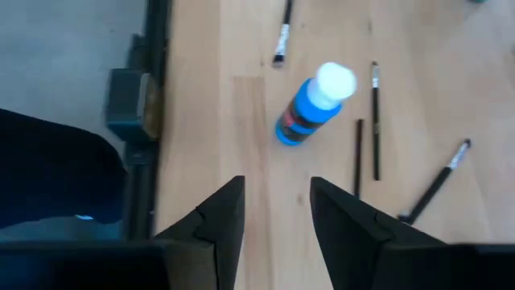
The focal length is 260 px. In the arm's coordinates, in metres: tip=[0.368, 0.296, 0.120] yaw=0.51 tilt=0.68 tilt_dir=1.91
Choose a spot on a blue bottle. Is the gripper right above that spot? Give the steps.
Blue bottle: at (315, 103)
Where the gripper would land: (247, 209)
Error right in the image ~ 0.038 m
Error up in the image ~ 0.067 m
Image right, in the arm's axes = (cos(yaw), sin(yaw)) = (cos(0.51), sin(0.51)) = (0.873, 0.488)
Image up, in the arm's axes = (-sin(yaw), cos(yaw)) = (-0.488, 0.873)
Move = error right * image right + error up * image up = 0.038 * (0.873, 0.488) + 0.067 * (-0.488, 0.873) = (0.000, 0.077) m
Goal = tip + move = (0.368, 0.296) + (0.000, 0.077) = (0.368, 0.373) m
Length of the move = sqrt(0.000**2 + 0.077**2) = 0.077 m
Lined up (within 0.02 m)? 0.077 >= 0.02, so no
